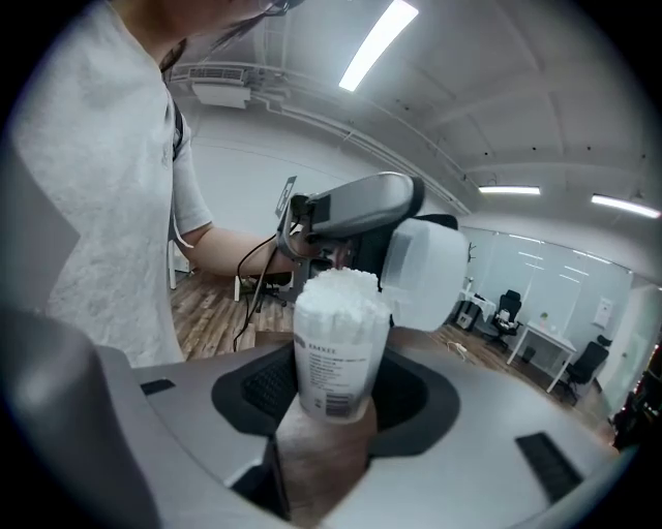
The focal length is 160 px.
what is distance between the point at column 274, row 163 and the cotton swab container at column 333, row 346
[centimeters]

295 centimetres

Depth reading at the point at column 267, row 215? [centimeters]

243 centimetres

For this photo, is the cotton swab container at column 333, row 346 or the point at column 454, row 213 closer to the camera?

the cotton swab container at column 333, row 346

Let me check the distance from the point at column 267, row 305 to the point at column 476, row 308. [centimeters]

402 centimetres

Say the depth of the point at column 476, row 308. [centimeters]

264 centimetres

